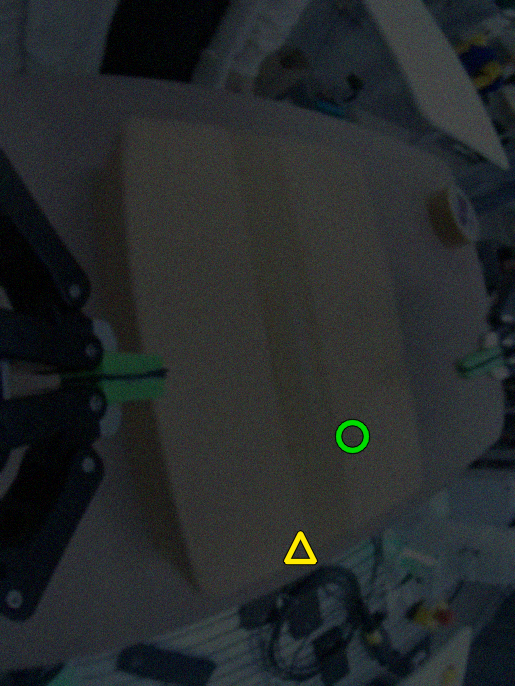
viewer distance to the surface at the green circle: 31.0 cm
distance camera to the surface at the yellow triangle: 27.1 cm
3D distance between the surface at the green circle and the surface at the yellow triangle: 10.0 cm
